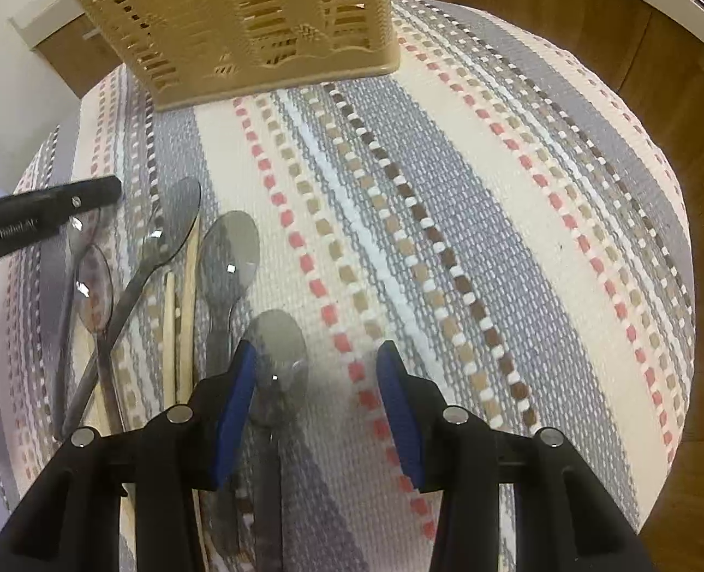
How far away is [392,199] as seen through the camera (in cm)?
15.3

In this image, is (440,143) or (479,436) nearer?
(479,436)

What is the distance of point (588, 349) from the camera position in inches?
4.81

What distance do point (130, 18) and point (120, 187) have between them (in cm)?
11.0

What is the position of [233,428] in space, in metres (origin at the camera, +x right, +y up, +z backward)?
(-0.033, -0.041, -0.085)

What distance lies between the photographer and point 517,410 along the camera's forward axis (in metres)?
0.12

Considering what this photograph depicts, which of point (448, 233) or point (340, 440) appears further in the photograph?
point (448, 233)

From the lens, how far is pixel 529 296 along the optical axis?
0.435ft

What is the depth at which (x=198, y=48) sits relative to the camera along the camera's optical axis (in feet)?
0.49

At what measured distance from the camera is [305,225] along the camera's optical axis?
0.15 metres

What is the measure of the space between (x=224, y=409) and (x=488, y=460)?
0.07 m

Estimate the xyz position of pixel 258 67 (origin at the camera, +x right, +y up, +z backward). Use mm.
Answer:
(-55, 135, -171)

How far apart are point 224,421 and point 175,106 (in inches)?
8.71

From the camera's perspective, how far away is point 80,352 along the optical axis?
0.15m

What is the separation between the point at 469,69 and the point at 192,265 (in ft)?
0.68

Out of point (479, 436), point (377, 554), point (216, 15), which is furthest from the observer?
point (216, 15)

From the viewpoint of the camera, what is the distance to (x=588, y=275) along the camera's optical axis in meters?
0.13

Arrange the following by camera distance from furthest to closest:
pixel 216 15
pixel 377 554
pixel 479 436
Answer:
pixel 216 15
pixel 377 554
pixel 479 436

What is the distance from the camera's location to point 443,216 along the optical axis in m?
0.15

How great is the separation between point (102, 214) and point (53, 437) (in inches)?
6.04

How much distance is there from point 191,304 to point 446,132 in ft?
0.51

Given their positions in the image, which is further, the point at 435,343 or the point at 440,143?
the point at 440,143

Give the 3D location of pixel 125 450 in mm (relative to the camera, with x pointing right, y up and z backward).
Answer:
(-57, -44, -65)
